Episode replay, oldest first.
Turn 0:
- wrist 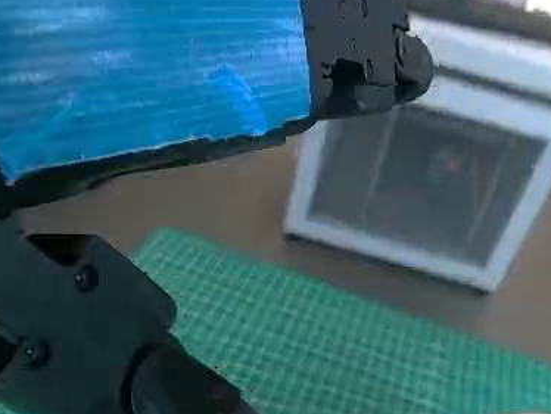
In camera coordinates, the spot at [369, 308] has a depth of 47.9 cm.
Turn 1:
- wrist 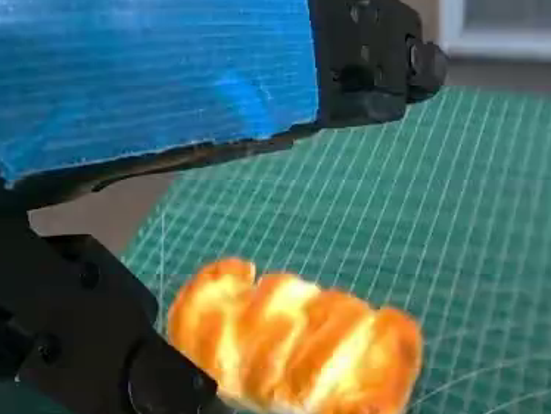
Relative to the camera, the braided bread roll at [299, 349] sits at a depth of 22.3 cm.
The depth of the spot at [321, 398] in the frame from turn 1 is 21.3 cm.
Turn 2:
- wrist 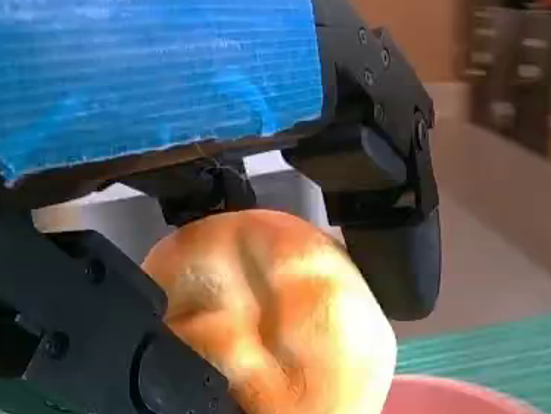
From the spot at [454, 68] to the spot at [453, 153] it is 69.8 cm.
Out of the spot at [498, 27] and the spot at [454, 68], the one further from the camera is the spot at [454, 68].
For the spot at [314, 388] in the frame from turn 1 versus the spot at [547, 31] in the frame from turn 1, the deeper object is the spot at [547, 31] in the frame from turn 1.
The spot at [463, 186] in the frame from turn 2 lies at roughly 258.7 cm from the camera.
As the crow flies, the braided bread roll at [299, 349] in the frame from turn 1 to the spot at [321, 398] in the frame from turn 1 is 2.1 cm.
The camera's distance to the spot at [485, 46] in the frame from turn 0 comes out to 91.3 cm.
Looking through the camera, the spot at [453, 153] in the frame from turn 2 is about 298.0 cm away.
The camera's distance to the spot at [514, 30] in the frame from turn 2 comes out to 275.4 cm.
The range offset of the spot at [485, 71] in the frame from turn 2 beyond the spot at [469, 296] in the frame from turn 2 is 125.1 cm.
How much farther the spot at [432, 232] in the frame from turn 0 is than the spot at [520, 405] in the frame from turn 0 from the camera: 101.9 cm.
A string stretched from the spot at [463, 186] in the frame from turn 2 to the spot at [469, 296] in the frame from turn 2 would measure 90.2 cm.
